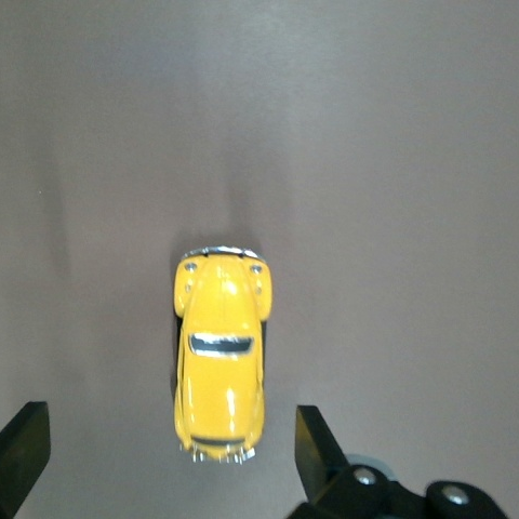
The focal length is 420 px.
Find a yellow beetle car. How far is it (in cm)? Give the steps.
Pixel: (224, 291)
Opposite edges: (223, 247), (223, 461)
Apparent size = 461 - 247 = 214 px
Actual size ≈ 10.4 cm
Depth = focal length * actual size / apparent size = 420 * 10.4 / 214 = 20.4 cm
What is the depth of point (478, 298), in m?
0.214
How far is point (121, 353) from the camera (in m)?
0.223
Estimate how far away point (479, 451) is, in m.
0.226
